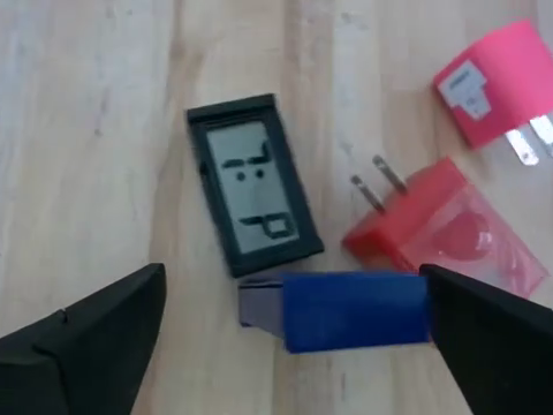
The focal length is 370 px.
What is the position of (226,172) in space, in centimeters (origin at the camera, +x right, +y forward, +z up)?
(-1.8, 13.5, 1.3)

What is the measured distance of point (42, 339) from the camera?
0.061 metres

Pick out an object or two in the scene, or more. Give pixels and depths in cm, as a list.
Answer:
- red plug block [447, 231]: 13.7 cm
- blue block [353, 310]: 8.1 cm
- small black display [252, 217]: 13.4 cm

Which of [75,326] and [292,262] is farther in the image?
[292,262]

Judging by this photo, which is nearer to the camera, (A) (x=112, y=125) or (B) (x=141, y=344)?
(B) (x=141, y=344)

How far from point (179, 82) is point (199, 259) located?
0.074m

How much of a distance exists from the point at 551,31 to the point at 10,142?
273mm

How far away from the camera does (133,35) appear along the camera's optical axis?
0.153 meters

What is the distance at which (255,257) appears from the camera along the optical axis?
130mm

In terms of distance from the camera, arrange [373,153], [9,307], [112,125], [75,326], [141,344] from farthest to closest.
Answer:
1. [373,153]
2. [112,125]
3. [9,307]
4. [141,344]
5. [75,326]

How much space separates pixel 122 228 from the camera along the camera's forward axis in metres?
0.135

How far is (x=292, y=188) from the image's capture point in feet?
0.456

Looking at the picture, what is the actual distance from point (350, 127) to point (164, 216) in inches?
3.54

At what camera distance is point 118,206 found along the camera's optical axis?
0.137 metres

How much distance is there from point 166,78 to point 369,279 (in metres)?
0.118

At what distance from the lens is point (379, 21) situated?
18.6cm

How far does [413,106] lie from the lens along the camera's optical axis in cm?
17.9

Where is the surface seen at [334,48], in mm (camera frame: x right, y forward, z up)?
(27, 176, 74)
